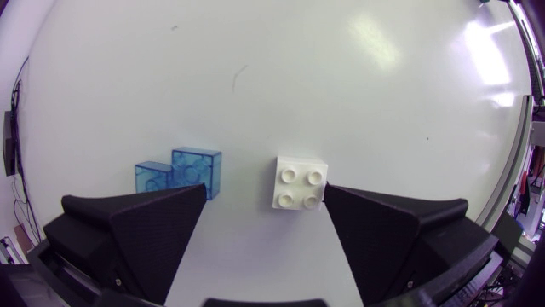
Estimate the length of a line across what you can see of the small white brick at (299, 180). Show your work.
Physical span: about 3.4 cm
Endpoints: (297, 209), (302, 158)
Apparent span = sqrt((302 - 297)^2 + (209 - 158)^2) = 51 px
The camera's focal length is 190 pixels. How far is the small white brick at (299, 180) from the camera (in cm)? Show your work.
Distance = focal length * physical span / apparent span = 190 * 3.4 / 51 = 12.7 cm
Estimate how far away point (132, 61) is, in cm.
13.8
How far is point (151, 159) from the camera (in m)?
0.141
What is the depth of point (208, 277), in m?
0.146
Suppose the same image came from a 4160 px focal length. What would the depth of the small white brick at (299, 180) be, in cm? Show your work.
Distance = focal length * physical span / apparent span = 4160 * 3.4 / 51 = 277.3 cm
